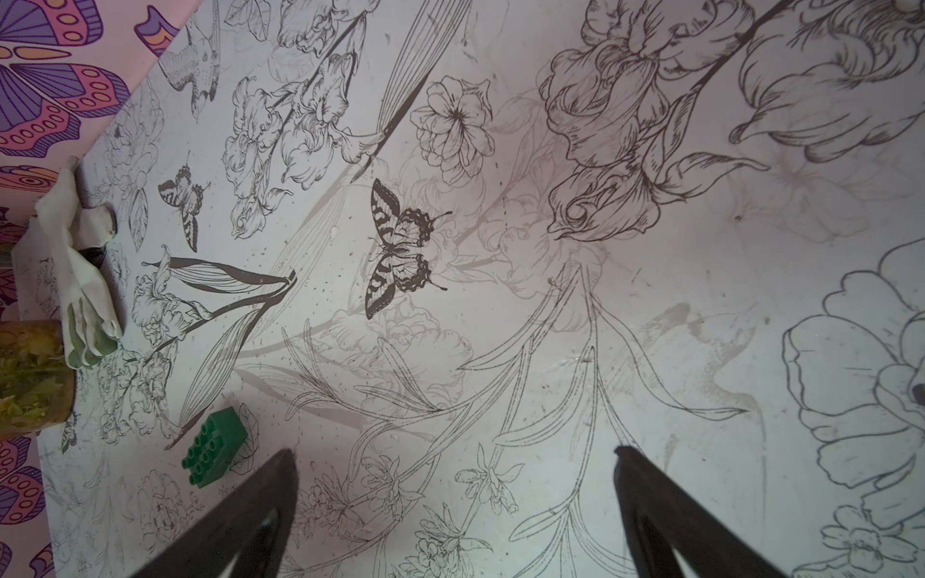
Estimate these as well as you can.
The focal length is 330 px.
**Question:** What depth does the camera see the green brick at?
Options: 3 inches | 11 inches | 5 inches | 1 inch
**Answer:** 11 inches

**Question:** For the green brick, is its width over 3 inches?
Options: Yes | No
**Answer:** No

